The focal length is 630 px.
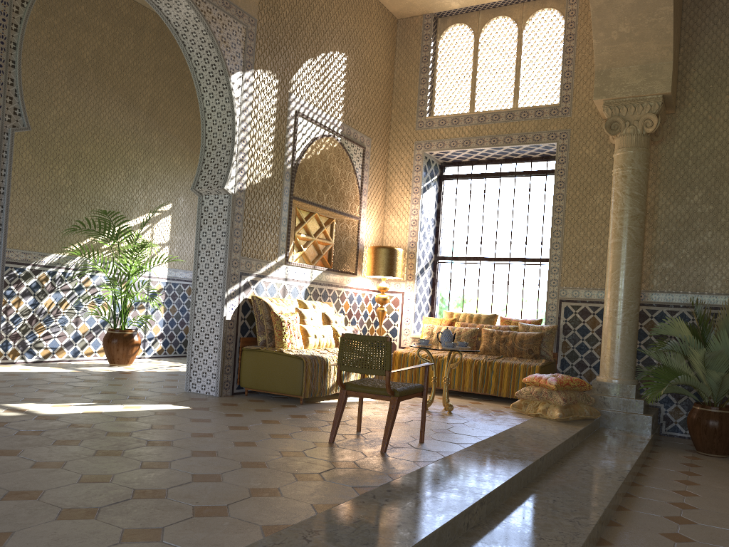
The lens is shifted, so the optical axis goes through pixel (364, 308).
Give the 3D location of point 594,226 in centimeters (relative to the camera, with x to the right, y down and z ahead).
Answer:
(431, -153, 1181)

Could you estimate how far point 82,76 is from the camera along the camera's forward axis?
1297 centimetres

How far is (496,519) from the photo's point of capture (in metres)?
5.21

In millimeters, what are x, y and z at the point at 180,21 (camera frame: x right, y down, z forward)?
(-2650, -4131, 9078)

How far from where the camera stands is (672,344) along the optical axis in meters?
9.51

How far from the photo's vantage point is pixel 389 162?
14.0m

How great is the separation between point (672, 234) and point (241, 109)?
769cm

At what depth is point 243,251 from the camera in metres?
9.96

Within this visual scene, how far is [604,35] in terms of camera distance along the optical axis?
1042cm

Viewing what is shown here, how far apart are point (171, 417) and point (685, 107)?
1000 centimetres

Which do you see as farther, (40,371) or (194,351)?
(40,371)

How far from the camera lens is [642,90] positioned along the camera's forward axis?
1045cm

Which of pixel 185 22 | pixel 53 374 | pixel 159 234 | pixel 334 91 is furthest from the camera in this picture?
pixel 159 234

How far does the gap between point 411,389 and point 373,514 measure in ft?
8.33

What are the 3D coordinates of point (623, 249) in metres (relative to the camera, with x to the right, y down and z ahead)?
(4.38, -1.00, 10.68)

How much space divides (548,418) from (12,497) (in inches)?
293

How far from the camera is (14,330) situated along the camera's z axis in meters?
12.0

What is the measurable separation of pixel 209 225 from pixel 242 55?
2.64 meters

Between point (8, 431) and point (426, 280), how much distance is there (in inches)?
369

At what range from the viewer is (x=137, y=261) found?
13.6 m

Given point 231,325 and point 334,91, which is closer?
point 231,325

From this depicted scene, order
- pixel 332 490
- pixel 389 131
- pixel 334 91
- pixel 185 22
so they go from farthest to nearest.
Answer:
pixel 389 131, pixel 334 91, pixel 185 22, pixel 332 490

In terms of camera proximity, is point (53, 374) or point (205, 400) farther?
point (53, 374)
